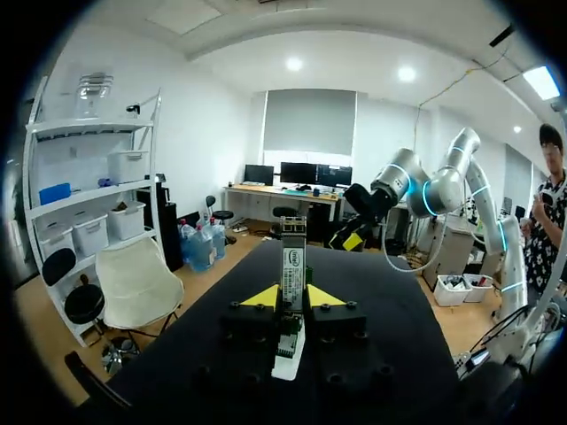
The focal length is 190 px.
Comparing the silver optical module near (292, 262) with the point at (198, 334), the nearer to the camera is the silver optical module near (292, 262).
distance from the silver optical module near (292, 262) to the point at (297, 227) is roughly 0.02 m
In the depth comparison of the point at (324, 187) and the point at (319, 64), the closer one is the point at (319, 64).
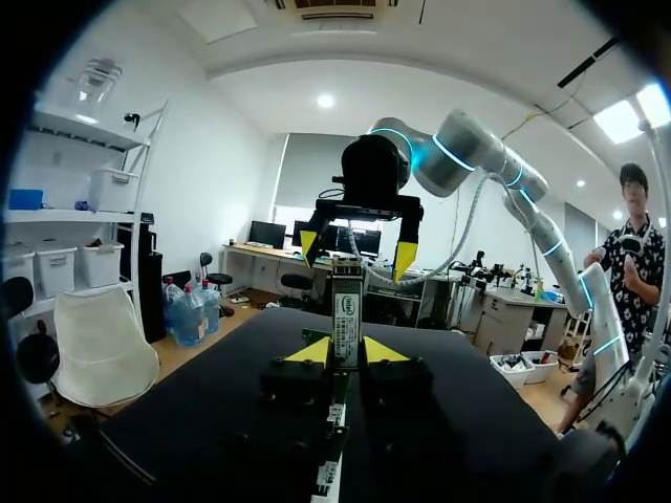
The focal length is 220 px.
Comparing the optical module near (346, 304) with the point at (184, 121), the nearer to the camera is the optical module near (346, 304).
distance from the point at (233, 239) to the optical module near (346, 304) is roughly 3.20 m
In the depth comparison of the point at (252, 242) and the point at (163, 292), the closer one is the point at (163, 292).
